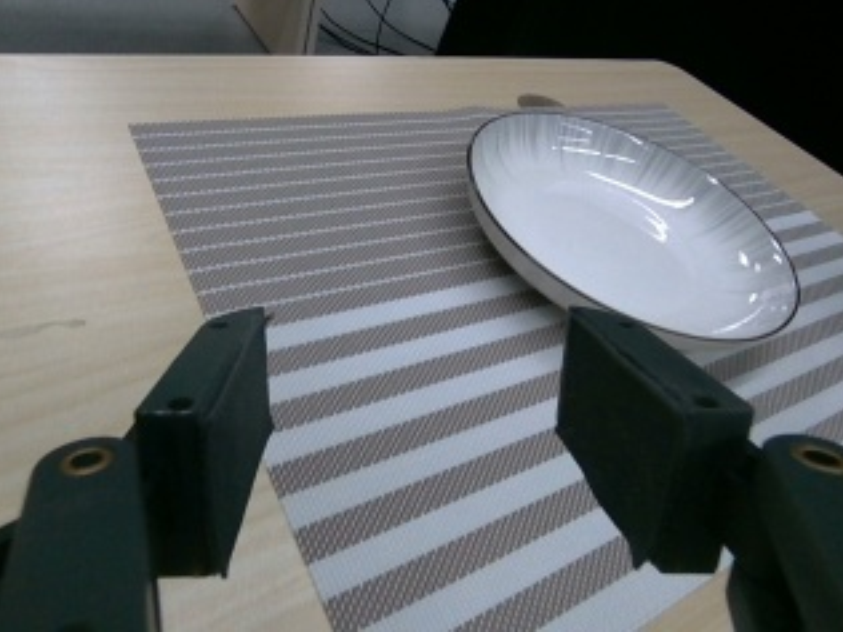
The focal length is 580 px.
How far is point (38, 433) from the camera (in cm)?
18.4
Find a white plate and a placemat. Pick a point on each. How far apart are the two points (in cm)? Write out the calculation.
White plate: at (614, 225), depth ≈ 34.9 cm
Placemat: at (457, 537), depth ≈ 19.3 cm
Difference across the image ≈ 17.4 cm
Depth difference = 34.9 - 19.3 = 15.6 cm
Distance = √(difference across the image² + depth difference²) = √(17.4² + 15.6²) = 23.4 cm
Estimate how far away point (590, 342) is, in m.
0.093
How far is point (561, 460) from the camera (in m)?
0.225
